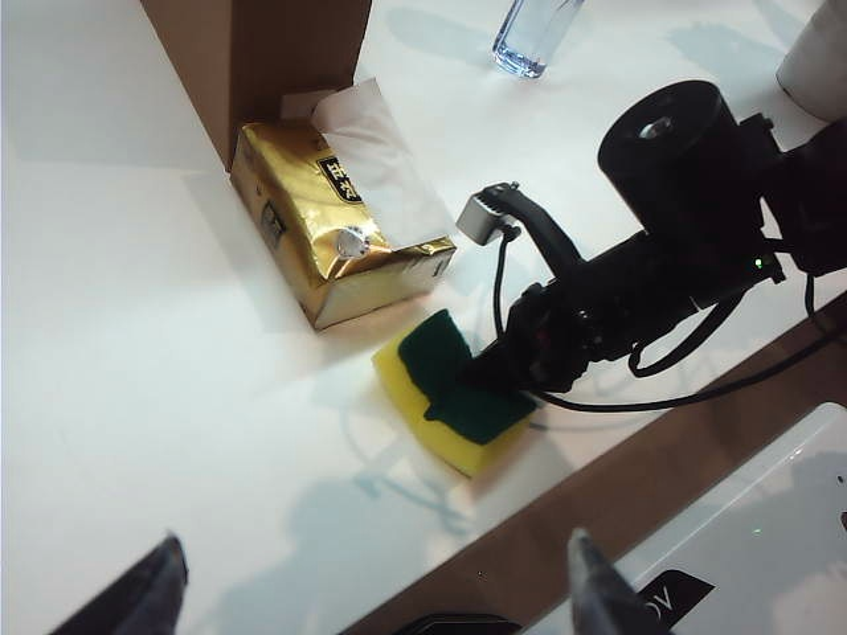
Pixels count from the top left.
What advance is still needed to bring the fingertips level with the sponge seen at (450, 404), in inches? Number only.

9.5

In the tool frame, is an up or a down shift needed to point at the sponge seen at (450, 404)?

down

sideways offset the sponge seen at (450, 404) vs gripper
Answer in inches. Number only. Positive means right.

+0.7

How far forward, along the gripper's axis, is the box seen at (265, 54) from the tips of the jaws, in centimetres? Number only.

33.7

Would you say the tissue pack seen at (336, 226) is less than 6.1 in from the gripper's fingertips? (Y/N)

N

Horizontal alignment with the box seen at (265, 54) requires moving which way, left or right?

left

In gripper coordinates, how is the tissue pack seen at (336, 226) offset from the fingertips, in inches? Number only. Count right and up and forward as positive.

[-2.1, -2.0, +11.4]

